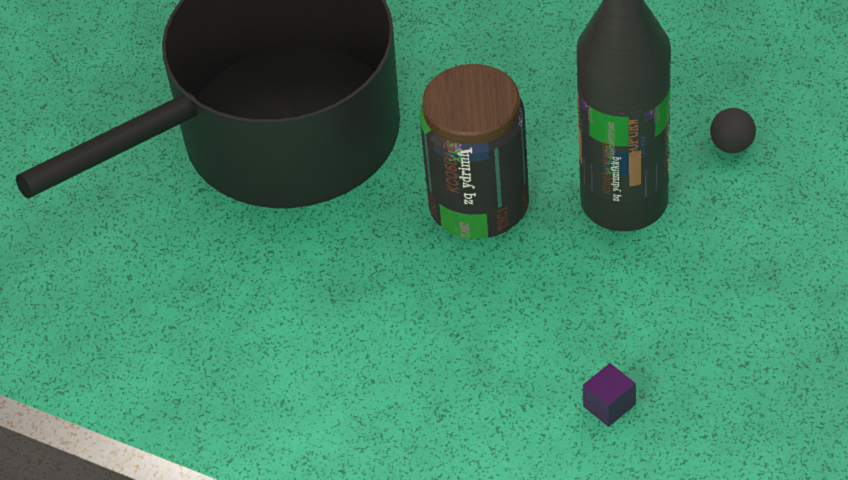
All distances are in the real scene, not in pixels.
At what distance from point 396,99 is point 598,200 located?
20.8 cm

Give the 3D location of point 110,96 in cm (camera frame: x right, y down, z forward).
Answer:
(-28.6, -13.1, 221.1)

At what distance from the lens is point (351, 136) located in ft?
6.785

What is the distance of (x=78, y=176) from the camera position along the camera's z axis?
215.1 centimetres

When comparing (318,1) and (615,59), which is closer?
(615,59)

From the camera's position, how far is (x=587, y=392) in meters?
1.935

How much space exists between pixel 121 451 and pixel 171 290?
1.853 feet

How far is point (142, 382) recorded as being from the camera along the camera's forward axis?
6.568 feet

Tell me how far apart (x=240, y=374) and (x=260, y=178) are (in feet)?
0.602

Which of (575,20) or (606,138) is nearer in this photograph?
(606,138)

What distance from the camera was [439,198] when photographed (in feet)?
6.716

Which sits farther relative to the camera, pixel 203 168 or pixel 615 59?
pixel 203 168

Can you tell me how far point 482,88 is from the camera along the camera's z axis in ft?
6.563

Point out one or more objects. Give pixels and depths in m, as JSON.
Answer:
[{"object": "block", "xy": [609, 394], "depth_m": 1.926}, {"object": "jar", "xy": [474, 151], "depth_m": 1.982}]

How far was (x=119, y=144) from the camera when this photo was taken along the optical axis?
2.005 meters

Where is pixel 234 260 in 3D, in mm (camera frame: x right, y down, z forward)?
(-162, 18, 2078)

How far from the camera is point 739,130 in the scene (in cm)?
208.7

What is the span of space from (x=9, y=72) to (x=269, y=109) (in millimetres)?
253
